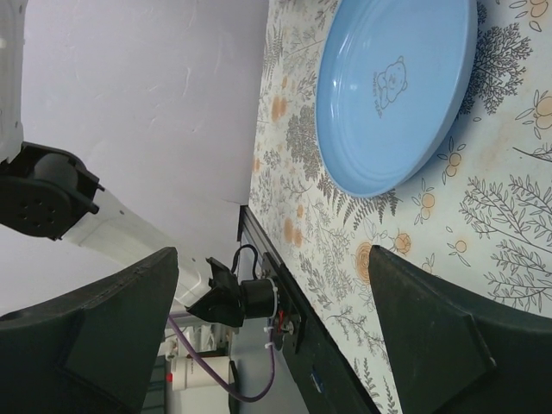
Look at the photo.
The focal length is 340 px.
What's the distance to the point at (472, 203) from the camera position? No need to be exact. 21 cm.
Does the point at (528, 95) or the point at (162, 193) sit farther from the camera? The point at (162, 193).
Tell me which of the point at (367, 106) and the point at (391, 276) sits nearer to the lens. The point at (391, 276).
